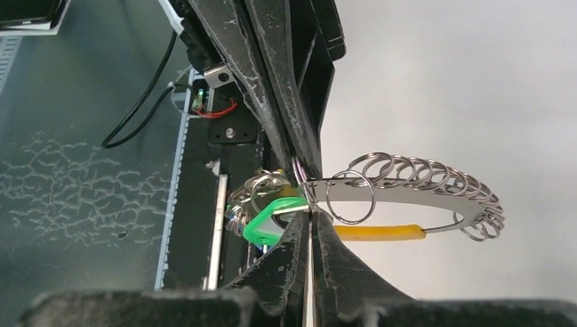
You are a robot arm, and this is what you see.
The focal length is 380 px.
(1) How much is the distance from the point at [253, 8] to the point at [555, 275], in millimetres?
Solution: 449 mm
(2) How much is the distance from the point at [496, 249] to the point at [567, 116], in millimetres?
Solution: 214 mm
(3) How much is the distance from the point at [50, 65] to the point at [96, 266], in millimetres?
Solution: 384 mm
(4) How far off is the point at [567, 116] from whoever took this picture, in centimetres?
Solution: 48.4 cm
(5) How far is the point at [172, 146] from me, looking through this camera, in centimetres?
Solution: 57.1 cm
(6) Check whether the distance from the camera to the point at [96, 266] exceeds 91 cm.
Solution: No
